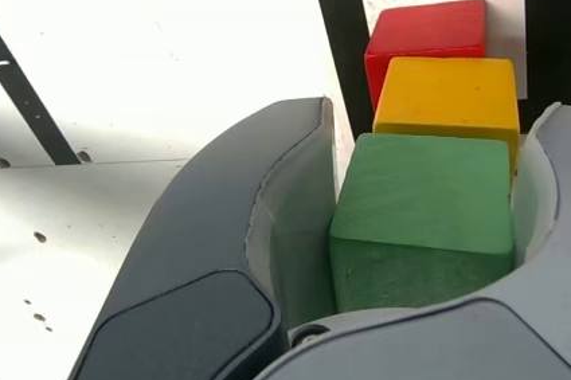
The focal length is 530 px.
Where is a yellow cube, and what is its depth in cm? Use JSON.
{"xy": [444, 97], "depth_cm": 15.5}
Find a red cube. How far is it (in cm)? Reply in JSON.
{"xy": [427, 35], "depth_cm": 18.4}
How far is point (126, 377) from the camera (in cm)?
6.4
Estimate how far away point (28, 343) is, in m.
0.481
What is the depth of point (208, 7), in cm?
22.9
